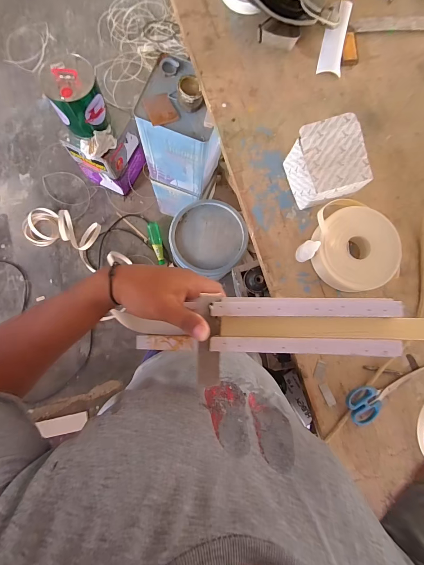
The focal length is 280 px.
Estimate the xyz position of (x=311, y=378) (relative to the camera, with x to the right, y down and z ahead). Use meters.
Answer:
(0.210, 0.203, 0.599)

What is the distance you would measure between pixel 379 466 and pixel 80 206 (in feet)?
5.174

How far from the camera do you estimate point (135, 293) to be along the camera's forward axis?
0.964 feet

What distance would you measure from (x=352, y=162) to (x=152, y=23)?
1.822 meters

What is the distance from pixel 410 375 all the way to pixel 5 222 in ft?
5.838

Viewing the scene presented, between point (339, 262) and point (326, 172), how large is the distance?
7.24 inches

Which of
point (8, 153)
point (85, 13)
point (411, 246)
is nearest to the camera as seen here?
point (411, 246)

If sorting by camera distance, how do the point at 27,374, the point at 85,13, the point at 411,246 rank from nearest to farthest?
the point at 27,374
the point at 411,246
the point at 85,13

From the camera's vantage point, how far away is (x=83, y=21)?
1.656 metres

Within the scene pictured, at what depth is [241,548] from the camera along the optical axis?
0.564 ft

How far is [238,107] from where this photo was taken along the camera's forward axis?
0.666 metres

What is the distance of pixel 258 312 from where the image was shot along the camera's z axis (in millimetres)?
300

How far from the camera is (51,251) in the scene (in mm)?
1435

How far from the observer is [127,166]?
1.340m

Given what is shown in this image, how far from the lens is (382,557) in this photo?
219 millimetres

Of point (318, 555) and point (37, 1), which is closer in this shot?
point (318, 555)

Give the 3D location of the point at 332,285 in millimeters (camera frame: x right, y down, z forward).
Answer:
(262, 7, 618)

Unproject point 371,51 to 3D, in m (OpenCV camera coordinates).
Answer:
(0.396, -0.573, 0.705)

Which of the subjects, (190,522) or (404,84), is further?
(404,84)

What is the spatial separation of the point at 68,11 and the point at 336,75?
1.868m

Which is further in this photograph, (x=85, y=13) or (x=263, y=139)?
(x=85, y=13)

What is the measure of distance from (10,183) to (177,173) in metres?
1.037

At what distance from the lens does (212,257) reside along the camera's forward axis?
1.119 metres
